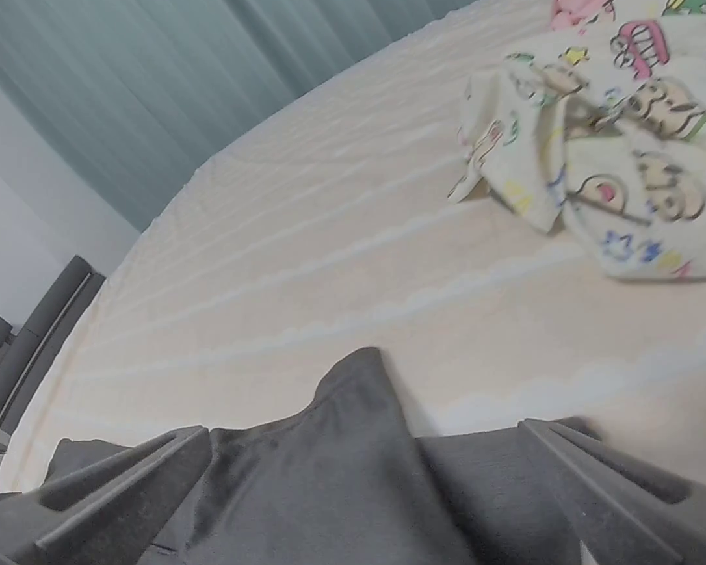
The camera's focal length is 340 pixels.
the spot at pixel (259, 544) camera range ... 6.0 in
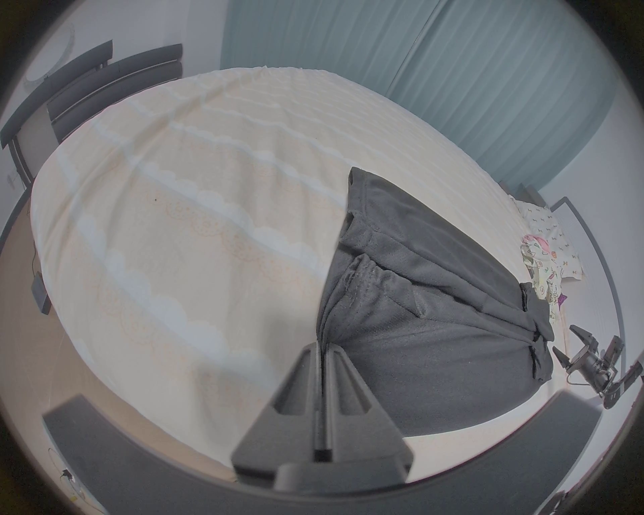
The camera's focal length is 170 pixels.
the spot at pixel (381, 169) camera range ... 8.9 in
